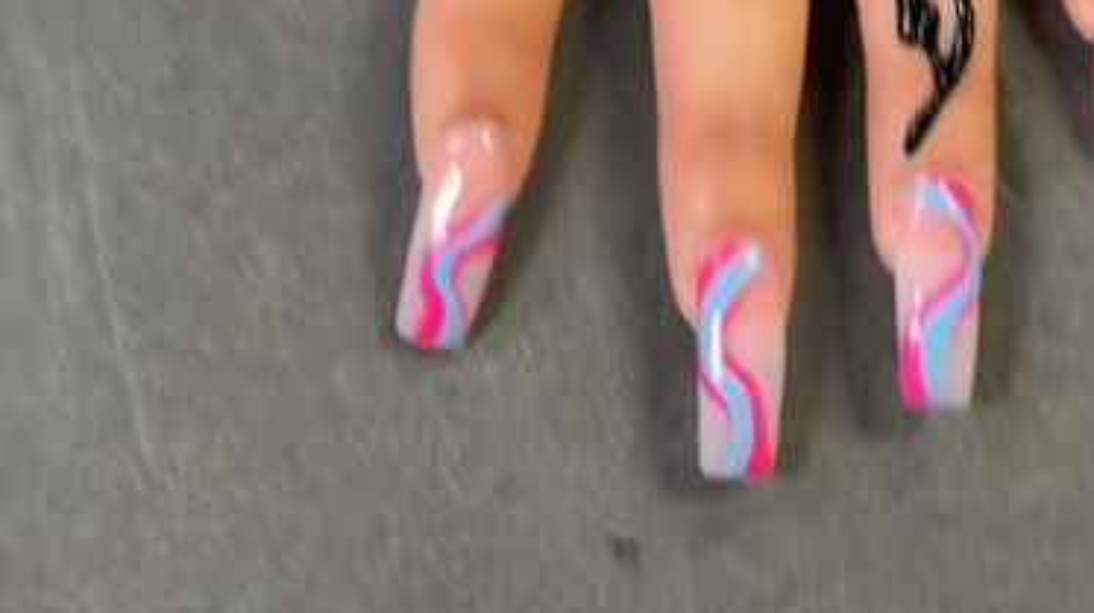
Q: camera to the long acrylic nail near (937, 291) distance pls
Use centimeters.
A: roughly 40.4 cm
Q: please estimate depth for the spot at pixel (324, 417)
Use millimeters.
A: roughly 406 mm
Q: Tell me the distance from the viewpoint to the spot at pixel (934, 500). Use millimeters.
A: roughly 403 mm
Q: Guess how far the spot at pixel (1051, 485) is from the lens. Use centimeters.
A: roughly 40.3 cm
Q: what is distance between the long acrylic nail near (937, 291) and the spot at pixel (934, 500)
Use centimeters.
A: roughly 2.4 cm
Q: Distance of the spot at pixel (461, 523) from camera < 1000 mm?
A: yes
